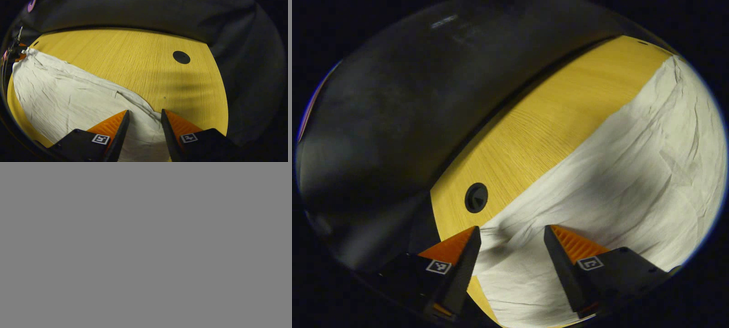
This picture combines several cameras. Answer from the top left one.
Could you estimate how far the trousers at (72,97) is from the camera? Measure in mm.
I'd say 155mm.

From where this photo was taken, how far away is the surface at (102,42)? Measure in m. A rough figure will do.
It's about 0.25m away.

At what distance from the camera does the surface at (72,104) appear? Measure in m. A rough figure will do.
About 0.15m from the camera.

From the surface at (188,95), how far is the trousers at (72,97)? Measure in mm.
Around 247mm, point to point.

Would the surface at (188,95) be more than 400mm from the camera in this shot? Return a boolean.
False

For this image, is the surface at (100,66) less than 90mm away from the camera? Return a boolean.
False

